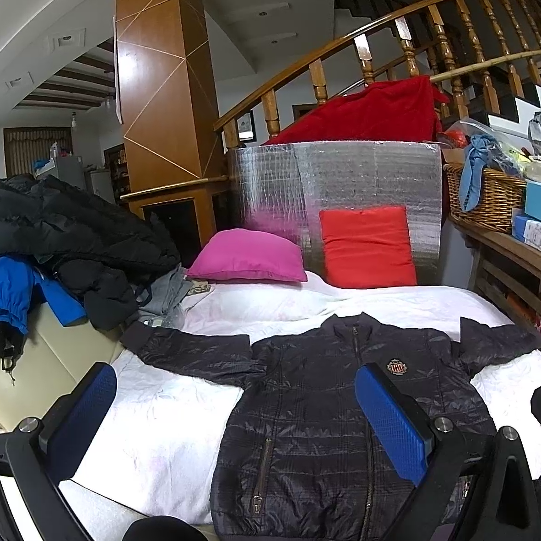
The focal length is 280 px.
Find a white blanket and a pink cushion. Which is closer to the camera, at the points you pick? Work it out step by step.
White blanket: at (152, 455), depth ~ 45.0 cm
Pink cushion: at (234, 252), depth ~ 95.4 cm
Compare the depths: 45.0 < 95.4
Answer: white blanket
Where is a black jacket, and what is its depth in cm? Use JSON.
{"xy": [307, 486], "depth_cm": 33.0}
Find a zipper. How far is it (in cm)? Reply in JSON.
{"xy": [256, 506], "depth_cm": 31.8}
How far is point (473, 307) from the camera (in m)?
0.70
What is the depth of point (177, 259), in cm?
102.7
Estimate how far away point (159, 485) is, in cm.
38.9
